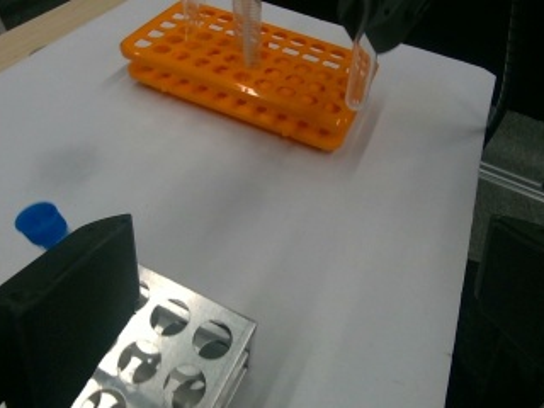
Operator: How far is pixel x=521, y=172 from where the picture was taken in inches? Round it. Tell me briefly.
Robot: 51 inches, roughly.
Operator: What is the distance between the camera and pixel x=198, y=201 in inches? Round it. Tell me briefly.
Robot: Looks like 12 inches.
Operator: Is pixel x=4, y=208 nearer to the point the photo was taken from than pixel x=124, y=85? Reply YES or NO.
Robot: YES.
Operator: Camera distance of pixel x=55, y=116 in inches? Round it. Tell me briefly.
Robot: Roughly 14 inches.
